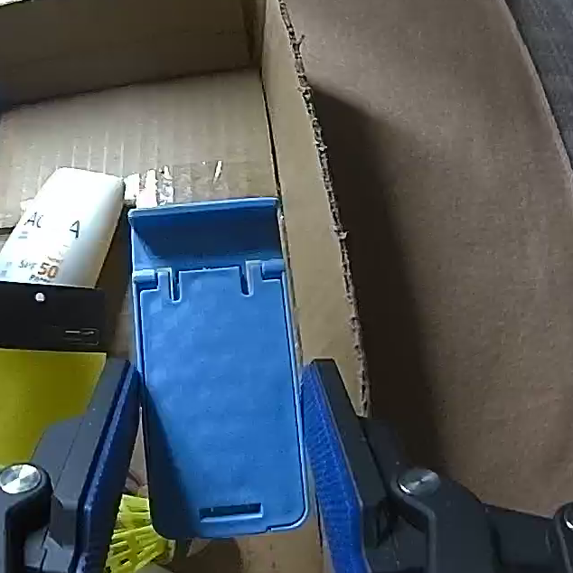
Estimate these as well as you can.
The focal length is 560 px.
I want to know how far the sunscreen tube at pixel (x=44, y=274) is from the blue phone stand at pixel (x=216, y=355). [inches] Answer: Around 3.9 in.
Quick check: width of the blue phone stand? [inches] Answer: Around 1.3 in.
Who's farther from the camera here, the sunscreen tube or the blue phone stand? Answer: The sunscreen tube.
